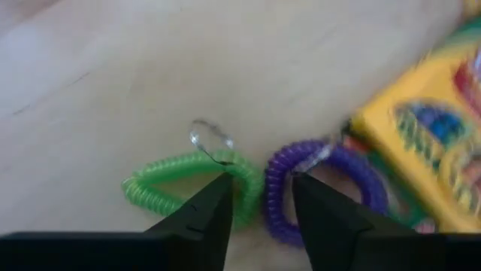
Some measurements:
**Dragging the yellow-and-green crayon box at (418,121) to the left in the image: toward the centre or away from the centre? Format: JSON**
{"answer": "toward the centre"}

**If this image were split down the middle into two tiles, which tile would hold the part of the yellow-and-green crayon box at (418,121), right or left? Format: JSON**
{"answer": "right"}

